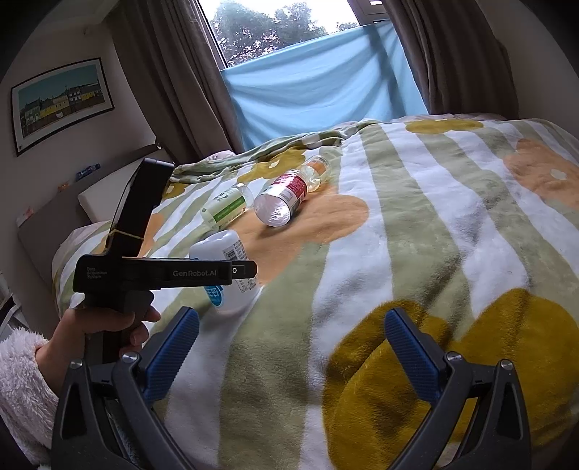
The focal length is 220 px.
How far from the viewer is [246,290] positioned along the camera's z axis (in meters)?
0.225

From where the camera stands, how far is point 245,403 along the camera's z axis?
137 mm

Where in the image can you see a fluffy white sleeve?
(21, 391)

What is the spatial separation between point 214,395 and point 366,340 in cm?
13.0

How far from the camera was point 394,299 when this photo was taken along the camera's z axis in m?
0.156

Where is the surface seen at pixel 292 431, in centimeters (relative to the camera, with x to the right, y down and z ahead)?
(0.1, 12.9, 11.5)

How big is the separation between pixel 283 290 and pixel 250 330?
0.176 ft

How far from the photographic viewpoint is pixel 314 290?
0.668 feet

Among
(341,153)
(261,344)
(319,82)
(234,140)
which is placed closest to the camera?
(261,344)

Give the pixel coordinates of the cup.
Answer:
[226,253]

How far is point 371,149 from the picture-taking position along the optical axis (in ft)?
1.586

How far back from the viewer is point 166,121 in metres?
1.107

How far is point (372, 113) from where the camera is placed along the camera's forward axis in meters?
1.008

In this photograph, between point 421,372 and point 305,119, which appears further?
point 305,119

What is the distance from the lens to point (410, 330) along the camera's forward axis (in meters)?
0.087

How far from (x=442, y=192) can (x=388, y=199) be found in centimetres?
8.4

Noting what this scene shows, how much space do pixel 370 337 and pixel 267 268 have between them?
15.5 centimetres

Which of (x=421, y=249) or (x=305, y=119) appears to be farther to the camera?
(x=305, y=119)

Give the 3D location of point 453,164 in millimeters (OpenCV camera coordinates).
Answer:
(291, -147, 298)
